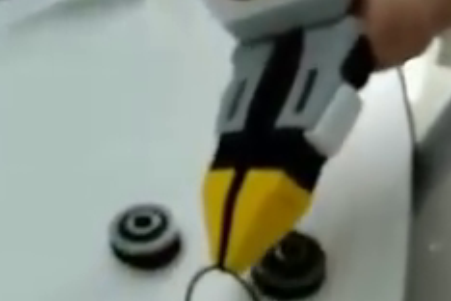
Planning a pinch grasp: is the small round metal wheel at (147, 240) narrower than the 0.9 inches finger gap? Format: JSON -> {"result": false}
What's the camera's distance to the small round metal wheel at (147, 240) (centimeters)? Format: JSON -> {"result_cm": 23.2}
